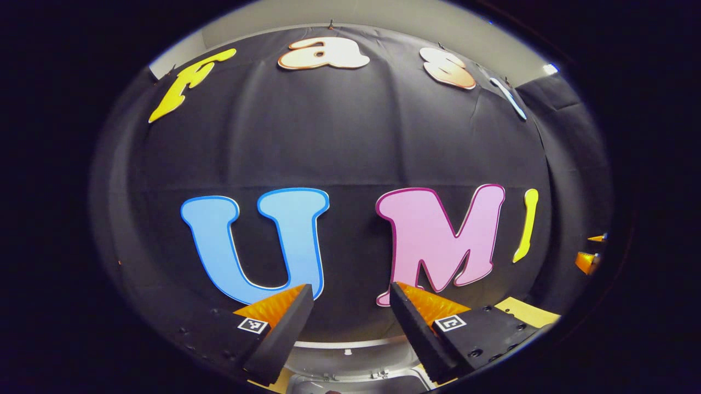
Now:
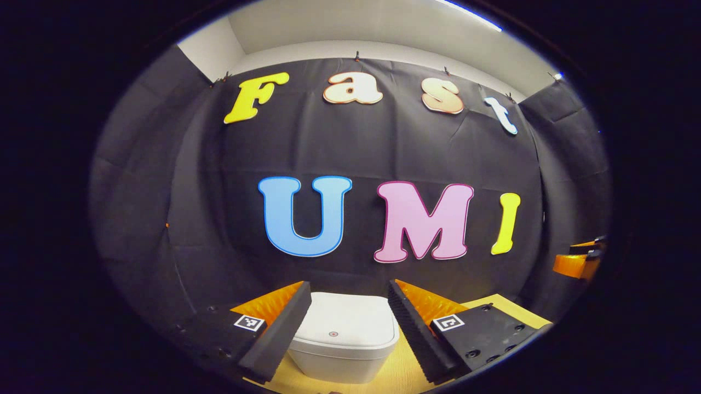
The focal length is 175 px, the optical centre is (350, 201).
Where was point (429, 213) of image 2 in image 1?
[455, 232]
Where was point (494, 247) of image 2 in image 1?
[516, 254]
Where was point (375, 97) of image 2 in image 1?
[359, 61]
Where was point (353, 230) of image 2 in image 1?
[341, 272]
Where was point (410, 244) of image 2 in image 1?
[428, 279]
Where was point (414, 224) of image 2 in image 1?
[435, 251]
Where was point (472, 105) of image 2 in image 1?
[482, 82]
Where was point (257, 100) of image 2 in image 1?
[188, 85]
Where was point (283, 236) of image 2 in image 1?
[234, 286]
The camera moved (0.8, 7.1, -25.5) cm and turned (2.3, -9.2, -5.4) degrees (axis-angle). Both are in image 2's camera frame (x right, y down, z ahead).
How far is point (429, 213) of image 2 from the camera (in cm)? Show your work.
Same point in image 1: (455, 232)
Lens distortion: too large to triangulate
Depth by eye ≈ 54.9 cm
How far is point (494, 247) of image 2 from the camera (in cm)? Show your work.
Same point in image 1: (516, 254)
Lens distortion: too large to triangulate
Depth by eye ≈ 52.2 cm
